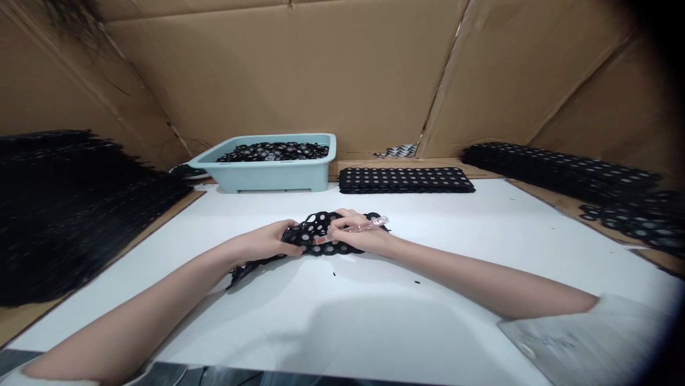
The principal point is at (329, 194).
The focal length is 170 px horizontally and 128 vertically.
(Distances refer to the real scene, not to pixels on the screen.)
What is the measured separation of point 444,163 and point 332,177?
355 mm

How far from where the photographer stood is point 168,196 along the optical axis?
0.404 metres

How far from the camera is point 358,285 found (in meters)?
0.227

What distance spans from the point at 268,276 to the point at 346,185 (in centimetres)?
28.6

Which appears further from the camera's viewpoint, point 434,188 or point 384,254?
point 434,188

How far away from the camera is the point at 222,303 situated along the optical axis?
8.48 inches

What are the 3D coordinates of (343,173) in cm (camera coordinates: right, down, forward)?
(3.7, -7.7, 46.1)

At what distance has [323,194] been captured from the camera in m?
0.426

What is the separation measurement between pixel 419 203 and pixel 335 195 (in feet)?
0.623

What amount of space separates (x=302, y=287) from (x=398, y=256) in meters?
0.140

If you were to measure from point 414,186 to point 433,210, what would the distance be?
8.7 centimetres

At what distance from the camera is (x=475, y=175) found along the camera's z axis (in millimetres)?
460

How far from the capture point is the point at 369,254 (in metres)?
0.267

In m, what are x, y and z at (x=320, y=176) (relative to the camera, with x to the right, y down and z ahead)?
(-0.022, -0.055, 0.403)

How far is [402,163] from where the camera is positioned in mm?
544

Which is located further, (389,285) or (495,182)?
(495,182)

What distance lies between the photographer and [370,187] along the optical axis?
1.354 ft

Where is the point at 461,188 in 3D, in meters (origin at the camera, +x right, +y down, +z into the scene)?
(0.308, -0.017, 0.398)

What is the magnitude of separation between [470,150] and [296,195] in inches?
21.37

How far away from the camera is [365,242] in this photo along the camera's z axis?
0.740 feet
